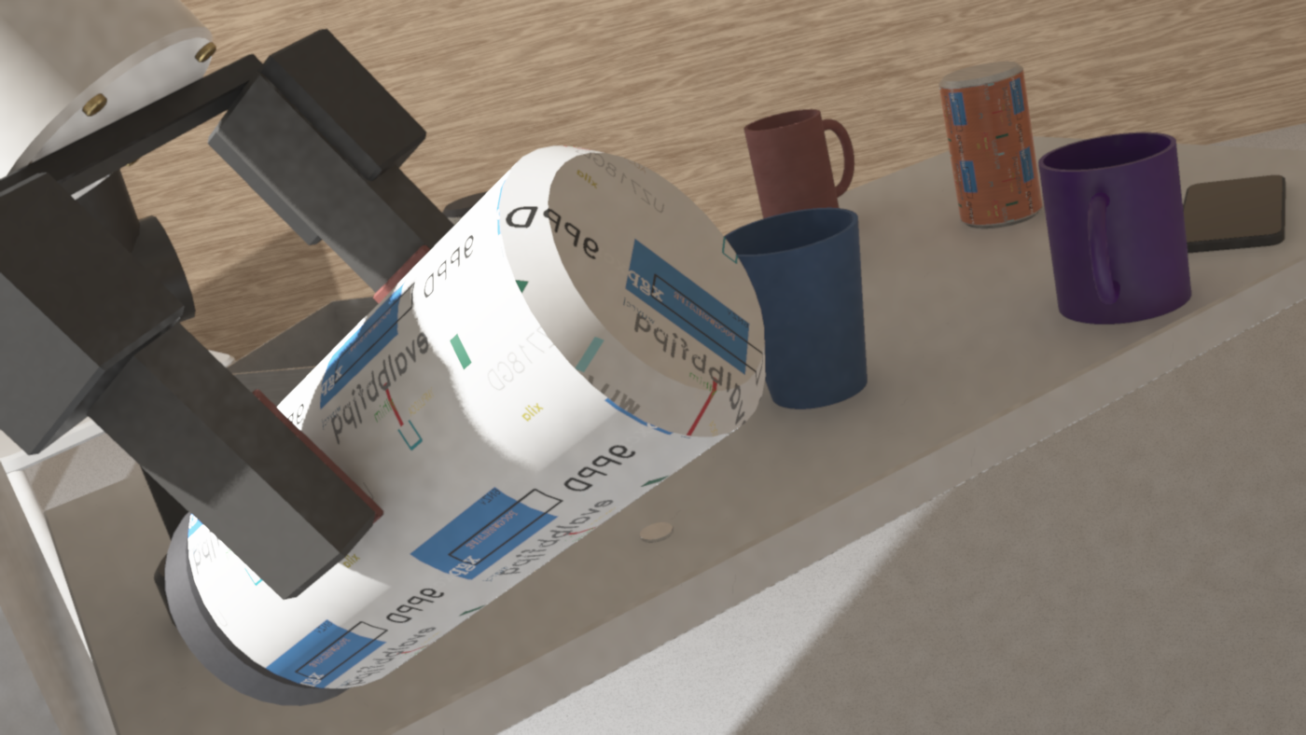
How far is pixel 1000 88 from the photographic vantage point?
1.009 m

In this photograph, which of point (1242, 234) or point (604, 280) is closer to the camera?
point (604, 280)

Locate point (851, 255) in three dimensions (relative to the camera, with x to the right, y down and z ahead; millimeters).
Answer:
(118, -67, 775)

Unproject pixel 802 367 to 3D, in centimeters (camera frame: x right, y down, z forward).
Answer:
(9.1, 0.0, 79.1)

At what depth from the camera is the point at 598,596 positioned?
25.65 inches

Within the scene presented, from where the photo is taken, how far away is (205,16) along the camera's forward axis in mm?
3697

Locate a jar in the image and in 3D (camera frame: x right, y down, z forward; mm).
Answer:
(493,419), at (-28, 9, 229)

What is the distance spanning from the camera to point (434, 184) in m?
3.848

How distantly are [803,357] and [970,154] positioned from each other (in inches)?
13.24

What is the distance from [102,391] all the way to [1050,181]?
67.9 cm

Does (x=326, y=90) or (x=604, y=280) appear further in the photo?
(x=326, y=90)

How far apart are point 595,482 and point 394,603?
59mm

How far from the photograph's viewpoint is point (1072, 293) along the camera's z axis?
82.7 centimetres

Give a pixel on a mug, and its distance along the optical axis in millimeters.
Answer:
[797, 161], 1115 millimeters

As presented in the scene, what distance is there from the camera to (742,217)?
3853 mm

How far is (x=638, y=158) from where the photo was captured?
12.467ft

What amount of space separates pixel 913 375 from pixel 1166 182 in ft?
0.622

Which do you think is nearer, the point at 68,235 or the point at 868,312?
the point at 68,235

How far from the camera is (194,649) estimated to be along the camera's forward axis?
11.72 inches
